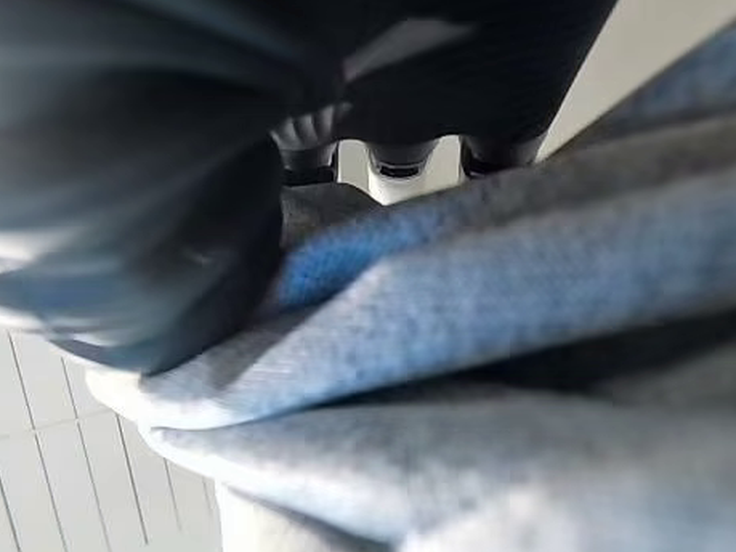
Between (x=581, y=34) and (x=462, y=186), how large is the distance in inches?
0.96

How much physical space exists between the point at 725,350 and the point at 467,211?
0.04m

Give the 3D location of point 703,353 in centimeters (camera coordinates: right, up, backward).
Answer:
(4.2, -1.0, -6.2)

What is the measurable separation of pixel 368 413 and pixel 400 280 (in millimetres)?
19

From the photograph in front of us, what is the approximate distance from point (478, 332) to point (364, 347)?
0.049 ft

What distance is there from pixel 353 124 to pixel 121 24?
0.04 m

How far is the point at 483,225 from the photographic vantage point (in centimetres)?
6.7

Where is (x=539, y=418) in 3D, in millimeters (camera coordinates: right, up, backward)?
(22, -18, -62)

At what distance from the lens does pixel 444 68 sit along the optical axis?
0.07 meters

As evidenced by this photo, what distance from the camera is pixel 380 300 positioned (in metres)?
0.07

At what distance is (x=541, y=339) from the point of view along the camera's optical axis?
6.3 cm

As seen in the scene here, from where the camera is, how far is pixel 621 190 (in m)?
0.06

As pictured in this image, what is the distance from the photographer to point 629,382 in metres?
0.06

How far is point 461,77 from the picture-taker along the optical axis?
76mm

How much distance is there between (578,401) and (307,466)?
3.7cm

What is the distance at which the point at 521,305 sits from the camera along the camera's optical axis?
0.203 feet

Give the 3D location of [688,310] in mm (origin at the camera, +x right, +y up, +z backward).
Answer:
(38, -4, -60)

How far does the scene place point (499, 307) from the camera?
0.06m
